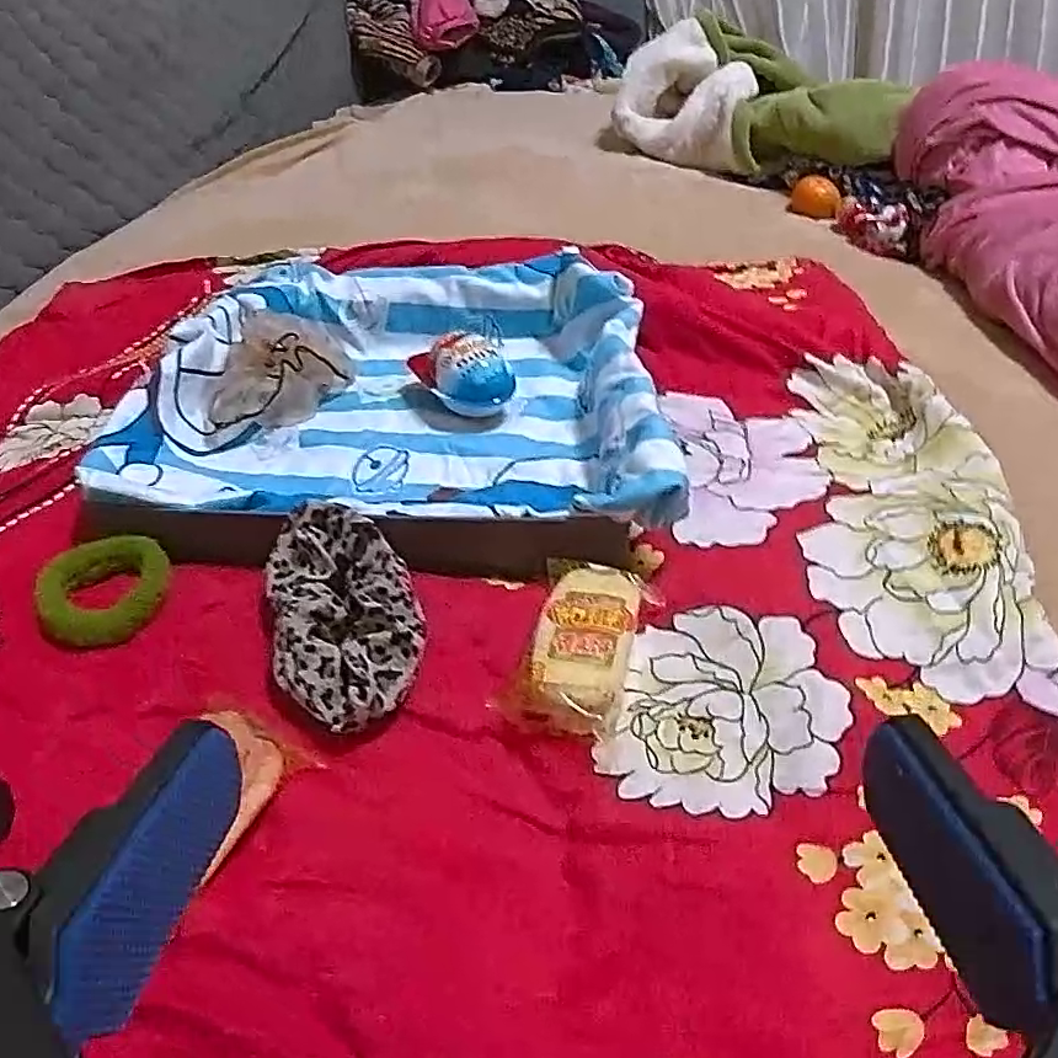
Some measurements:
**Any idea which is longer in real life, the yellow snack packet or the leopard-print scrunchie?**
the leopard-print scrunchie

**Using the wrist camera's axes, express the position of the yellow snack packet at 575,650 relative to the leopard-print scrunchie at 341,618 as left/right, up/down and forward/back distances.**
9.9cm right, then 1.0cm down, then 1.1cm back

